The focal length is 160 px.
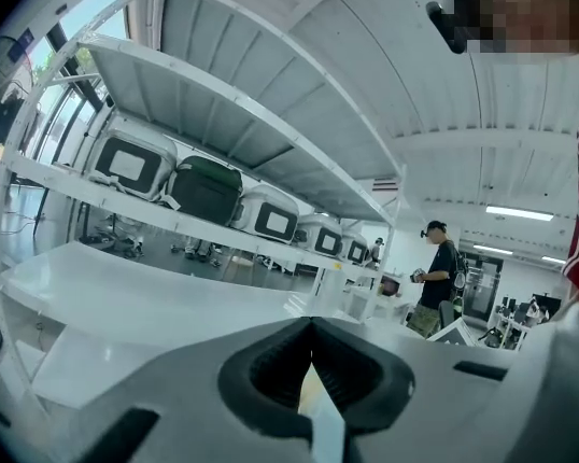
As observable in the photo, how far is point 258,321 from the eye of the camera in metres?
0.729

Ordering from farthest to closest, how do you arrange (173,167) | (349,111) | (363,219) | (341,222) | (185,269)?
(185,269)
(341,222)
(363,219)
(349,111)
(173,167)

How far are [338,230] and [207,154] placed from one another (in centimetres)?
97.6

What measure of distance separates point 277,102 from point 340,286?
1.706 m

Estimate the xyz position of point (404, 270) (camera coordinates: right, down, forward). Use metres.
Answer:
(3.303, 1.140, 3.932)

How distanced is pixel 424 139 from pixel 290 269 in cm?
354.7

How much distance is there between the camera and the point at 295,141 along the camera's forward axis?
22.27 inches

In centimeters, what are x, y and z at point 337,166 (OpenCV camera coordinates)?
(21.5, -30.3, 69.6)

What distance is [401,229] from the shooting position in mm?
4343

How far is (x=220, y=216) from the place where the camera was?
67.3 cm

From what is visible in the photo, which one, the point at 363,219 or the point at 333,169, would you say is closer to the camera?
the point at 333,169

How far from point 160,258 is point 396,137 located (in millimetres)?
3851

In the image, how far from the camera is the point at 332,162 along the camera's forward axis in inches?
26.60

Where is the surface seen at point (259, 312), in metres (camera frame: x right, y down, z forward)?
(-0.168, 0.440, 0.824)

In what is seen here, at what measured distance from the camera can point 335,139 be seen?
108.3 cm

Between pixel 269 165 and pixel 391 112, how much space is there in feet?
6.240

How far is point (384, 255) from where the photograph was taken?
1137 mm

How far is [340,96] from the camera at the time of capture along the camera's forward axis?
2.258 ft

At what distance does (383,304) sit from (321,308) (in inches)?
30.57

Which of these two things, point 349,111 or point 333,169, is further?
point 349,111

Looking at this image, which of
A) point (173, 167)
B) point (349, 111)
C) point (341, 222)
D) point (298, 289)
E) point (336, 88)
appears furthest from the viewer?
point (298, 289)

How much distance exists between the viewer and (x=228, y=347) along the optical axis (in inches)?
2.62

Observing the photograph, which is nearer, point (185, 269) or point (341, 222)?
point (341, 222)
